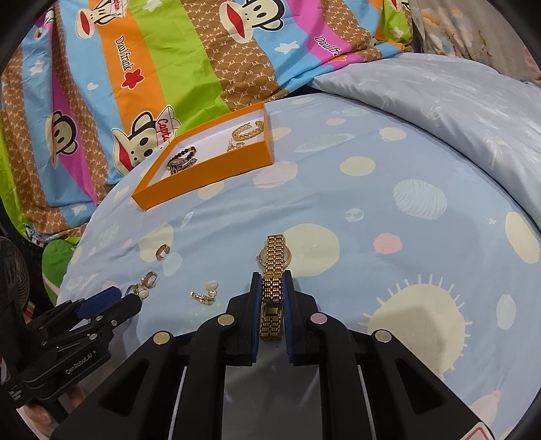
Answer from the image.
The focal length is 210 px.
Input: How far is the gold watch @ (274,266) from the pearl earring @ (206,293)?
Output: Approximately 5.7cm
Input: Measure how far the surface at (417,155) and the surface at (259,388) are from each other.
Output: Approximately 24.1cm
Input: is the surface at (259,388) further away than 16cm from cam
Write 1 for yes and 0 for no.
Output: 0
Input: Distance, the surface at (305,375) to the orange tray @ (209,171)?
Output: Approximately 22.5cm
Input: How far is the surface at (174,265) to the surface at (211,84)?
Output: Approximately 46.7cm
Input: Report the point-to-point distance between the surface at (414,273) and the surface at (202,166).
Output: Approximately 23.3cm
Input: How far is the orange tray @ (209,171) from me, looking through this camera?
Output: Approximately 23.6cm
